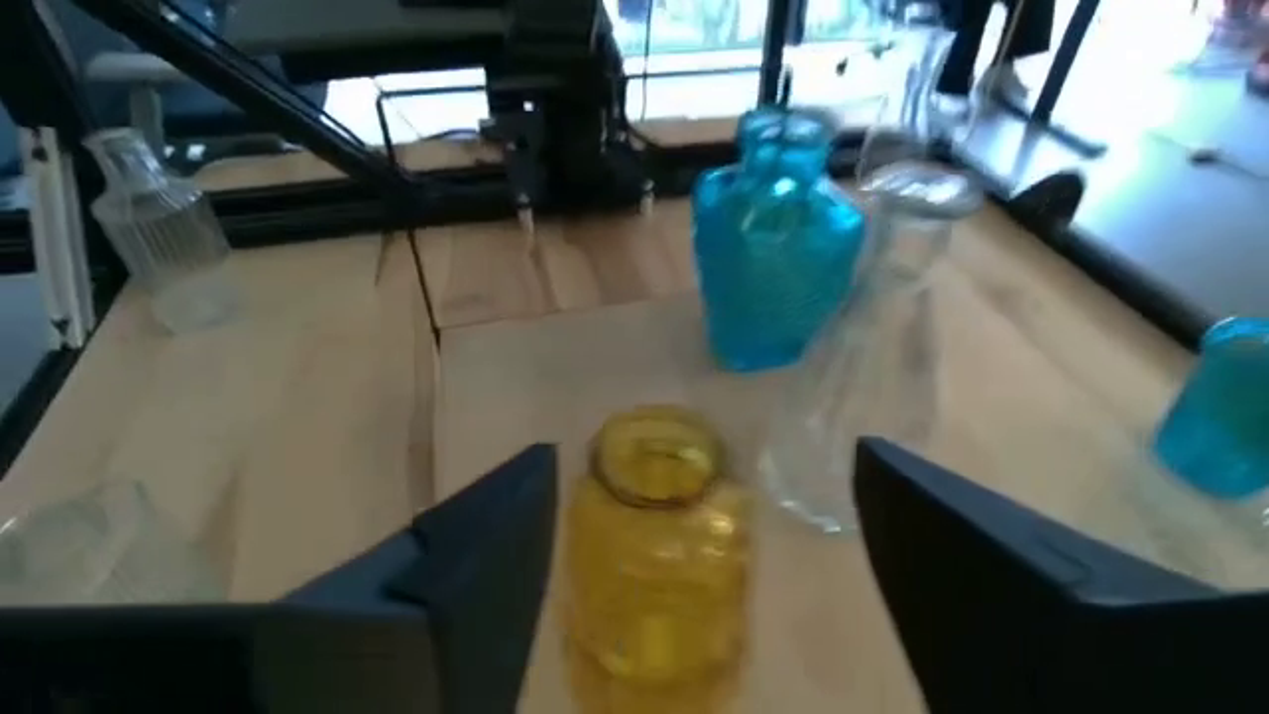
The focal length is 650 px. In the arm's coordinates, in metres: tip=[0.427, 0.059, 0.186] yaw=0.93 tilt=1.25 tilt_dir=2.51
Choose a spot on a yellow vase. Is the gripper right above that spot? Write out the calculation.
Yellow vase: at (665, 526)
Spot straight below the gripper: below the picture
Gap right in the picture ≈ -0.006 m
Gap up in the picture ≈ 0.025 m
Picture right, in the arm's axes = (cos(yaw), sin(yaw)) = (cos(0.93), sin(0.93)) = (0.598, 0.802)
Picture up, in the arm's axes = (-sin(yaw), cos(yaw)) = (-0.802, 0.598)
Move = gap right × picture right + gap up × picture up = -0.006 × (0.598, 0.802) + 0.025 × (-0.802, 0.598) = (-0.024, 0.010) m
Target = tip + move = (0.427, 0.059) + (-0.024, 0.010) = (0.403, 0.069) m
Length of the move = √((-0.024)² + 0.010²) = 0.026 m
Lined up (within 0.02 m)? 0.026 ≥ 0.02, so no
